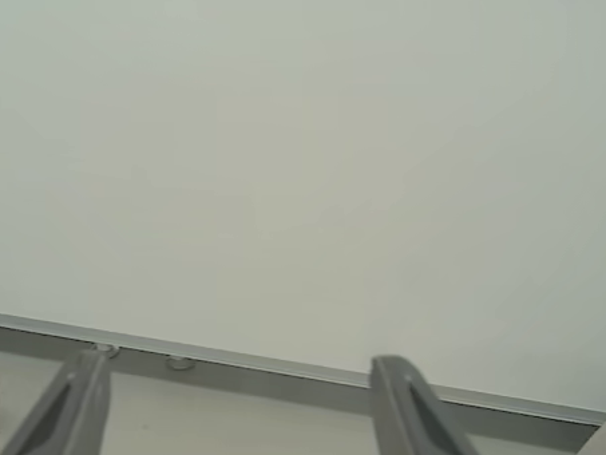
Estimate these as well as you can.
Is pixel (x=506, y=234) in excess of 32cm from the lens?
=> Yes.
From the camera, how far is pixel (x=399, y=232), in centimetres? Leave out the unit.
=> 65.0
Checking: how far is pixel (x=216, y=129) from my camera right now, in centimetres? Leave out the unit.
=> 62.9
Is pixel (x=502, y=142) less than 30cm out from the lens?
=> No.
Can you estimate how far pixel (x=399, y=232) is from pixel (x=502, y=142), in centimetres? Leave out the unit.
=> 11.9
